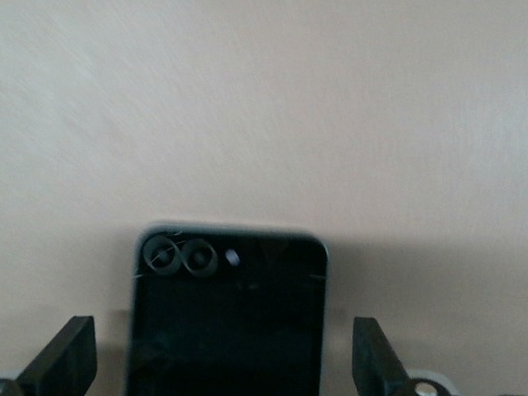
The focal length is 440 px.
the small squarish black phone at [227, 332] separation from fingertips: 0.8 centimeters
